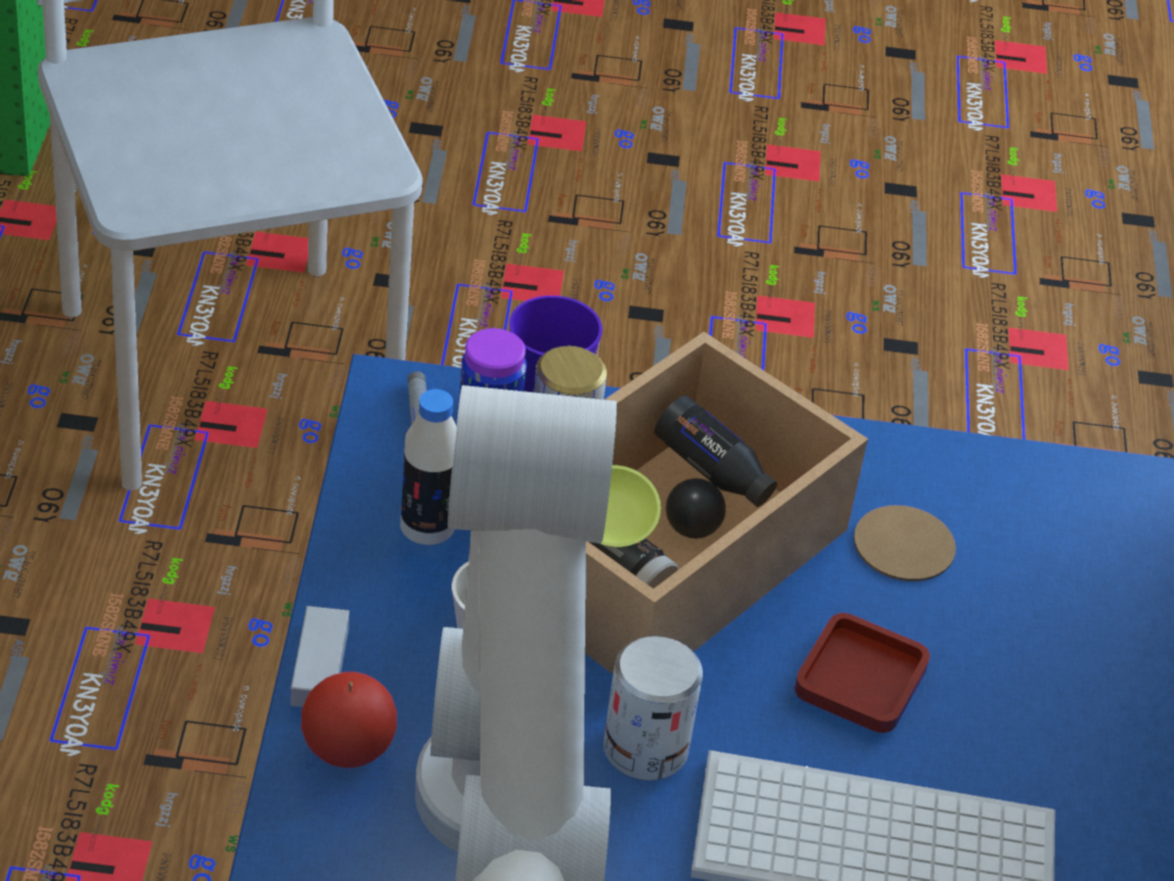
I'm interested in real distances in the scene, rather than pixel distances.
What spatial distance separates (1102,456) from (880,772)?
49.4cm

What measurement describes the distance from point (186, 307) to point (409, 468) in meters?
1.625

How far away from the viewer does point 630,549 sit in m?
2.311

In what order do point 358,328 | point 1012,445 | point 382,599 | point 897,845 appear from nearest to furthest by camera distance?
point 897,845
point 382,599
point 1012,445
point 358,328

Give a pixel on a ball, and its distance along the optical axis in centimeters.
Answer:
(696, 508), 238.0 centimeters

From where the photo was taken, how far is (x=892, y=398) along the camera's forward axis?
3874 millimetres

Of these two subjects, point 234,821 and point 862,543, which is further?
point 234,821

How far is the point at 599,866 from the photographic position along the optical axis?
6.527 ft

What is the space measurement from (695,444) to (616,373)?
147.2cm

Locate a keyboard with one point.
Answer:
(859, 829)

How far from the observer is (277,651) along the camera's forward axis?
11.155 feet

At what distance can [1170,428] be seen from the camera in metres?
3.884

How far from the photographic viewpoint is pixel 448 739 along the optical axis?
80.63 inches

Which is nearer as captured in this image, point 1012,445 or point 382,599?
point 382,599

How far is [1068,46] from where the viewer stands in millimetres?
4603

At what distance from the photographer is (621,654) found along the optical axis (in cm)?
216.2

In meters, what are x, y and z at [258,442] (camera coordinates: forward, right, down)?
(3.682, -0.470, 0.004)

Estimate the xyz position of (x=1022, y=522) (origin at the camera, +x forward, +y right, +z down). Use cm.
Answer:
(248.0, 42.0, 7.9)

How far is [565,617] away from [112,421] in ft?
6.203
